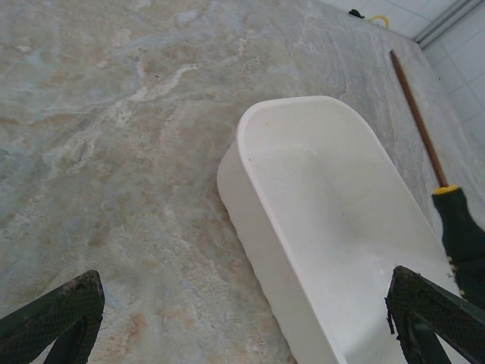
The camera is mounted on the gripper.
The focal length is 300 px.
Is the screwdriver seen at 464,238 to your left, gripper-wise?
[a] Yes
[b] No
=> b
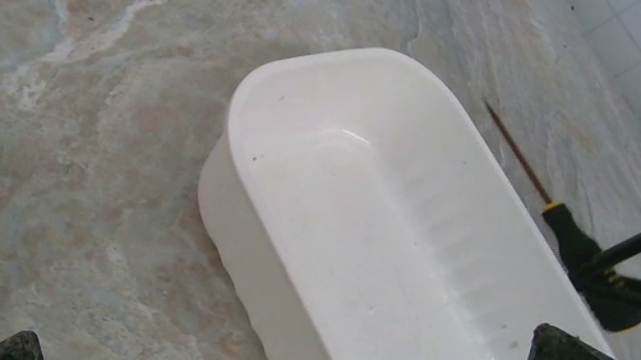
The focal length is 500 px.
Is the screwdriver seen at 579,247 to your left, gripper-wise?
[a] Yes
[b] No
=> b
